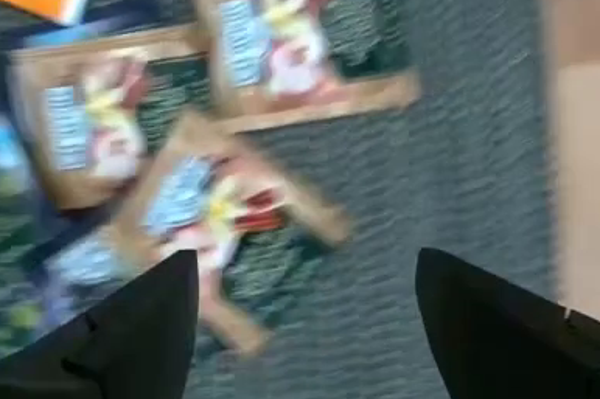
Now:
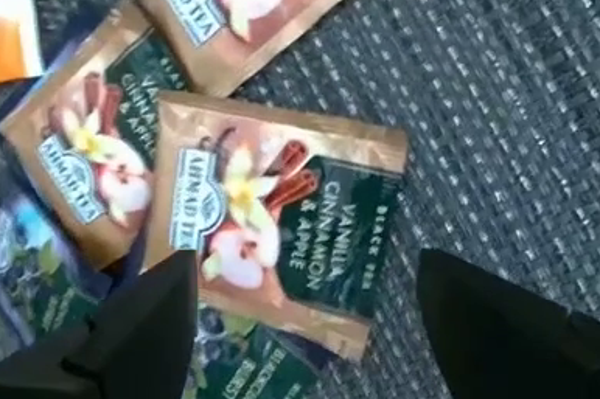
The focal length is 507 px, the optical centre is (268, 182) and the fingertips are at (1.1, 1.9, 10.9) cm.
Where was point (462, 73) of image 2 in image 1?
[403, 198]
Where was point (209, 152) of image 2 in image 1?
[205, 168]
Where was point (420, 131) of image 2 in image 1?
[360, 221]
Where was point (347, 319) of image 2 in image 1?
[256, 325]
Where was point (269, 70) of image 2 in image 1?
[276, 131]
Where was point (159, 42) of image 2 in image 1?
[202, 67]
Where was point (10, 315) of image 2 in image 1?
out of view
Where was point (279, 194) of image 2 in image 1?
[246, 221]
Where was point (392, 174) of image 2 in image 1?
[330, 241]
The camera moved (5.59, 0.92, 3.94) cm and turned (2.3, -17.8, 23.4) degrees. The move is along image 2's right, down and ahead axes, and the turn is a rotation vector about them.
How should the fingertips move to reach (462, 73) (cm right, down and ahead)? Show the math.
Match in image 1: (403, 198)
Lens distortion: small
Without the rotation = (403, 198) rotated by (-2.3, 17.8, -23.4) degrees = (587, 124)
Disparity in x = 587 - 462 = 125 px
Pixels from centre = 587 - 268 = 319 px
Depth = (focal length * move right - pixels from centre * move ahead) / disparity = (507 * 5.59 - 319 * 3.94) / 125 = (2834.13 - 1256.86) / 125 = 1577.27 / 125 = 12.6 cm
Right of the camera = (x - centre x) * depth / focal length = (462 - 268) * 12.6 / 507 = 4.8 cm
Down from the camera = (y - centre y) * depth / focal length = (73 - 182) * 12.6 / 507 = -2.7 cm
Offset = (right, down, depth) - fingertips = (4.8, -2.7, 12.6) - (1.1, 1.9, 10.9) = (3.7, -4.6, 1.7) cm
Between the fingers? no
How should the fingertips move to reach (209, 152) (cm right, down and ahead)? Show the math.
Match in image 1: (205, 168)
Lens distortion: small
Without the rotation = (205, 168) rotated by (-2.3, 17.8, -23.4) degrees = (363, 182)
Disparity in x = 363 - 209 = 154 px
Pixels from centre = 363 - 268 = 95 px
Depth = (focal length * move right - pixels from centre * move ahead) / disparity = (507 * 5.59 - 95 * 3.94) / 154 = (2834.13 - 374.3) / 154 = 2459.83 / 154 = 16.0 cm
Right of the camera = (x - centre x) * depth / focal length = (209 - 268) * 16.0 / 507 = -1.9 cm
Down from the camera = (y - centre y) * depth / focal length = (152 - 182) * 16.0 / 507 = -0.9 cm
Offset = (right, down, depth) - fingertips = (-1.9, -0.9, 16.0) - (1.1, 1.9, 10.9) = (-3.0, -2.8, 5.1) cm
Between the fingers? no
